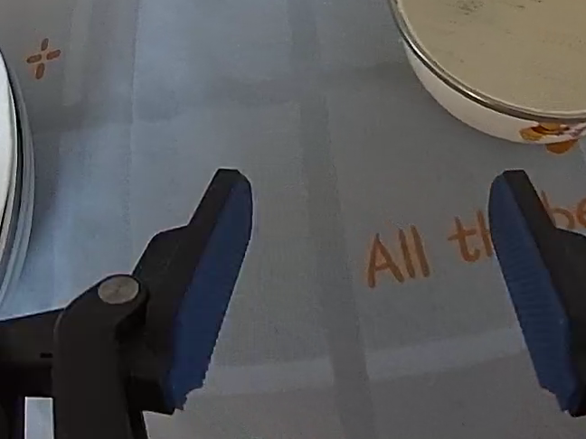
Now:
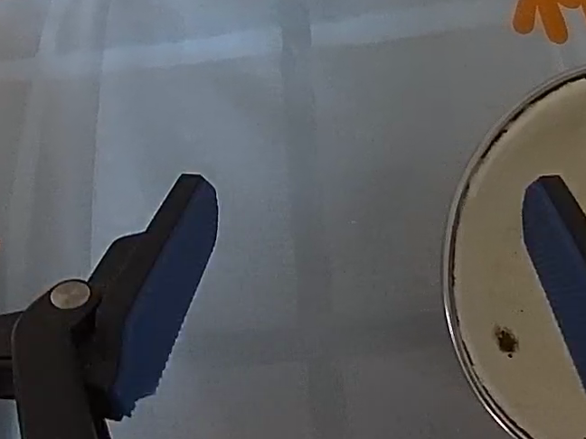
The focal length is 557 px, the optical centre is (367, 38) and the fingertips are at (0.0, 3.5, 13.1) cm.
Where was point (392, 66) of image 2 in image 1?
out of view
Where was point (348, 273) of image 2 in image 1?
[329, 37]
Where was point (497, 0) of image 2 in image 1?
out of view
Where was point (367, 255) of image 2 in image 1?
[343, 24]
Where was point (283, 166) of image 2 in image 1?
out of view
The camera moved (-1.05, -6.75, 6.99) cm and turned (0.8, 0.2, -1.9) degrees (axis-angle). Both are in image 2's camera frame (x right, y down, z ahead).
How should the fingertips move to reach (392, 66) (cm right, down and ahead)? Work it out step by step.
Match in image 1: out of view, so can't triangulate
Estimated depth ≈ 19.2 cm
Right of the camera = (x - centre x) * depth / focal length = (392 - 367) * 19.2 / 557 = 0.9 cm
Down from the camera = (y - centre y) * depth / focal length = (66 - 38) * 19.2 / 557 = 1.0 cm
From the fingertips = (right, down, depth) - fingertips = (0.9, 1.0, 19.2) - (0.0, 3.5, 13.1) = (0.9, -2.5, 6.1) cm
Between the fingers? no
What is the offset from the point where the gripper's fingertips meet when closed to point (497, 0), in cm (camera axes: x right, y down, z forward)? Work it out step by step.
Match in image 1: out of view, so can't triangulate
Estimated depth ≈ 20.6 cm
Right of the camera = (x - centre x) * depth / focal length = (497 - 367) * 20.6 / 557 = 4.8 cm
Down from the camera = (y - centre y) * depth / focal length = (0 - 38) * 20.6 / 557 = -1.4 cm
From the fingertips = (right, down, depth) - fingertips = (4.8, -1.4, 20.6) - (0.0, 3.5, 13.1) = (4.8, -4.9, 7.5) cm
Between the fingers? no
